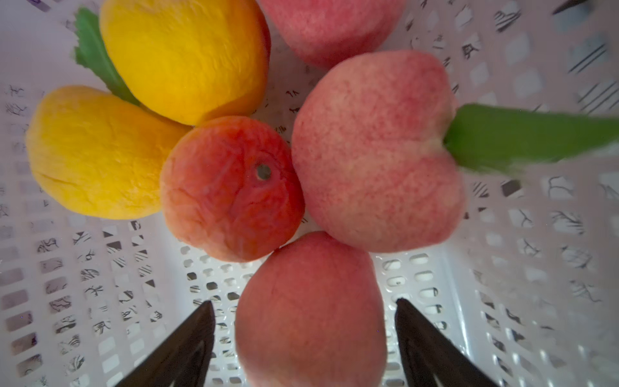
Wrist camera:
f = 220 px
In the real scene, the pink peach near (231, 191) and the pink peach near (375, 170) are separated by 2 in, point to point.
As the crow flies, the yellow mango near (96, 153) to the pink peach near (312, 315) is 5 in.
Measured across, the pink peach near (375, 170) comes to 2 in.
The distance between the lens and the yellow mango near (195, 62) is 3 in.
